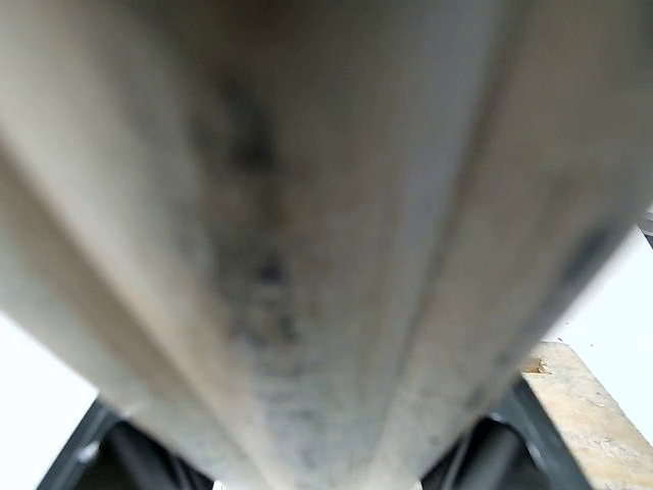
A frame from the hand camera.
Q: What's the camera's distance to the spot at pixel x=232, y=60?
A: It's roughly 3.2 centimeters from the lens.
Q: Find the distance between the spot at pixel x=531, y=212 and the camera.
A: About 3.9 centimeters.
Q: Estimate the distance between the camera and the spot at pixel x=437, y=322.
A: The camera is 4.6 centimeters from the spot at pixel x=437, y=322.
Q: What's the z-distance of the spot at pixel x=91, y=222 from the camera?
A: 3.9 centimeters or so.
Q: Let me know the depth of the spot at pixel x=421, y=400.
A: It's 5.4 centimeters away.
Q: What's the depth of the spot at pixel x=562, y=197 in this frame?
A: 3.8 centimeters.
